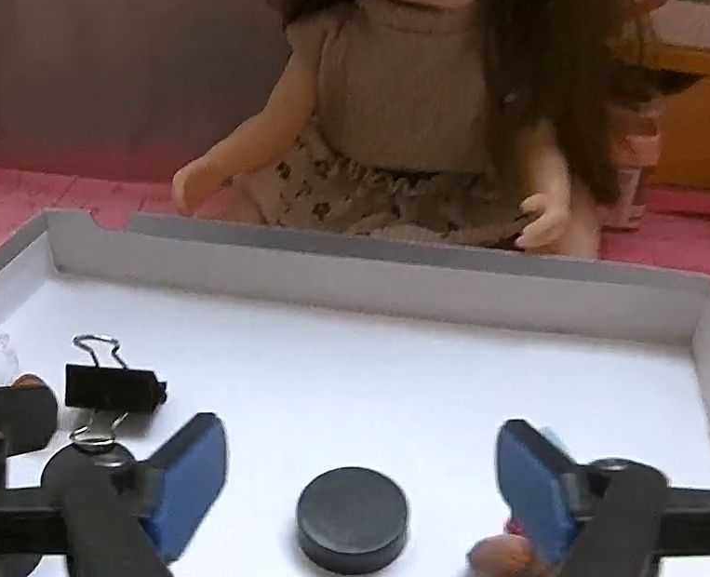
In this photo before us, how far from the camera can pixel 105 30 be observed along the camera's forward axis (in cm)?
40.1

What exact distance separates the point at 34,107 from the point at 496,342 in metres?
0.341

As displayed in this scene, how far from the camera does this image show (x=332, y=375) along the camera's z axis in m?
0.260

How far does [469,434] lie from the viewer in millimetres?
235

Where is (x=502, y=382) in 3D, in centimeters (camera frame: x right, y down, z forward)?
(5.5, 3.6, 25.5)

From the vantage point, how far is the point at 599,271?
26.3cm

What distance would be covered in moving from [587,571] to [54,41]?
44.9 cm

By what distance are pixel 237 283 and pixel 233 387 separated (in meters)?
0.058

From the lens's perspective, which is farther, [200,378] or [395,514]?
[200,378]

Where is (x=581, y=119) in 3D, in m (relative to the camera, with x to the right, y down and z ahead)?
(0.105, -0.078, 0.303)

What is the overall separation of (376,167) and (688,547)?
279 millimetres

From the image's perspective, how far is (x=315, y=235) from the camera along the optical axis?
284 millimetres

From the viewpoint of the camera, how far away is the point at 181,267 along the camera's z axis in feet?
0.989

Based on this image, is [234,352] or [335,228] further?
[335,228]

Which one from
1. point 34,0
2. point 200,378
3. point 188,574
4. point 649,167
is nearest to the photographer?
point 188,574

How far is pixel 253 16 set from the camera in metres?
0.381

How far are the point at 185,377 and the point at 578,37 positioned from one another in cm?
22.4

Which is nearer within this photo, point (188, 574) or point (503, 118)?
point (188, 574)

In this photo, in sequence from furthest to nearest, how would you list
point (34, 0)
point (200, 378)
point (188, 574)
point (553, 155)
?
point (34, 0)
point (553, 155)
point (200, 378)
point (188, 574)

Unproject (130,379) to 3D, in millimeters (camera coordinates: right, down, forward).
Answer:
(-78, 32, 232)

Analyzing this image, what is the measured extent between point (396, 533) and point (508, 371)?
0.093m

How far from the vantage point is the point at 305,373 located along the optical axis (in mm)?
262

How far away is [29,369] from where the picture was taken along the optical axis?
0.850 feet
